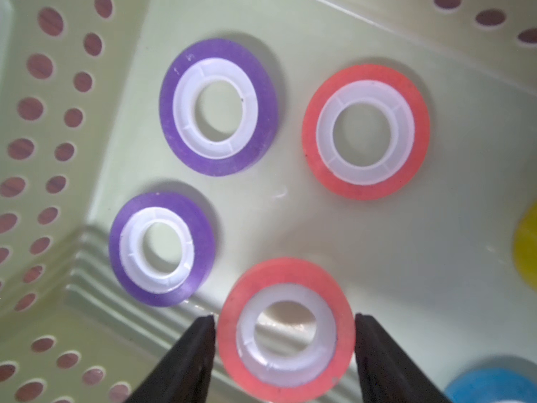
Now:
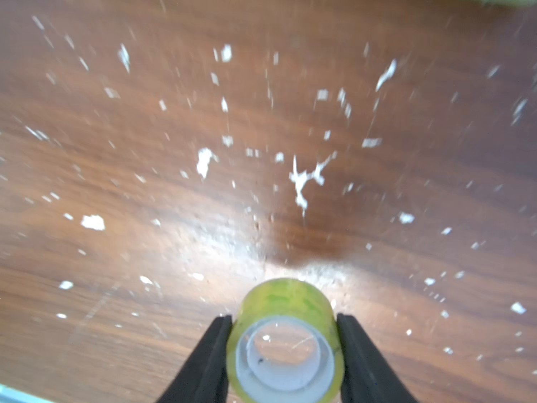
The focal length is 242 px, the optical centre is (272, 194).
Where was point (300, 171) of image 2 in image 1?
out of view
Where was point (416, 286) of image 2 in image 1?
out of view
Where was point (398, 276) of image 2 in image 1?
out of view
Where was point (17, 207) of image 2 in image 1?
out of view
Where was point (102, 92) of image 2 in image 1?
out of view
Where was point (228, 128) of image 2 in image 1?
out of view
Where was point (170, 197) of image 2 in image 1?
out of view
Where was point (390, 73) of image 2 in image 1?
out of view
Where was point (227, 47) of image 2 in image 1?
out of view
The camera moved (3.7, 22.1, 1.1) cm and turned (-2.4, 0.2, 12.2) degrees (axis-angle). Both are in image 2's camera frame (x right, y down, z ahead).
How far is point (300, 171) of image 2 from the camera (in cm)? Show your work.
Same point in image 1: out of view, so can't triangulate
Depth ≈ 13.7 cm
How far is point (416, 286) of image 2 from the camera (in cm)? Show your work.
Same point in image 1: out of view, so can't triangulate
Depth ≈ 14.0 cm
